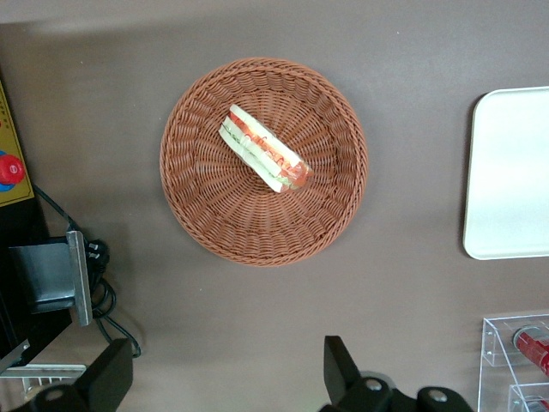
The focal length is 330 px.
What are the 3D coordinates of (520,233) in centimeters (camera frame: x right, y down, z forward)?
(39.7, 3.8, 53.9)

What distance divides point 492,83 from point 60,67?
0.64 metres

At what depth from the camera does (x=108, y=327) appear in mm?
599

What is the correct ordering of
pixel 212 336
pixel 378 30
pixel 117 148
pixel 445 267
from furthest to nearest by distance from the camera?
pixel 212 336 > pixel 445 267 > pixel 117 148 > pixel 378 30

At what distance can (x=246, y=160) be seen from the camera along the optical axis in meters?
0.43

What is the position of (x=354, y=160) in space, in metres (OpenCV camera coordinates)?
(0.109, -0.069, 0.466)

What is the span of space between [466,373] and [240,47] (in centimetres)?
68.1

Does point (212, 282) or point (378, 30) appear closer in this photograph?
point (378, 30)

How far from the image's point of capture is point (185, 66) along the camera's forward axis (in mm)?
488

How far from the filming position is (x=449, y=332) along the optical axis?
1.926 ft

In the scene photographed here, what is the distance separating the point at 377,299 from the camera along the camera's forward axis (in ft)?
1.89

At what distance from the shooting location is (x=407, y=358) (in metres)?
0.60

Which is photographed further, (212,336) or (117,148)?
(212,336)

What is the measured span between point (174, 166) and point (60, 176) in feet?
0.68

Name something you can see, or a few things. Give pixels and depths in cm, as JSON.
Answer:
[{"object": "basket", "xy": [223, 223], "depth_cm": 52.3}, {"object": "sandwich", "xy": [263, 149], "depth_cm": 41.2}]

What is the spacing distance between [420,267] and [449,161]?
179mm

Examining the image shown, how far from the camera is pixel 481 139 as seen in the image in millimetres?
503

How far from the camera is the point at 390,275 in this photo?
56.3 centimetres
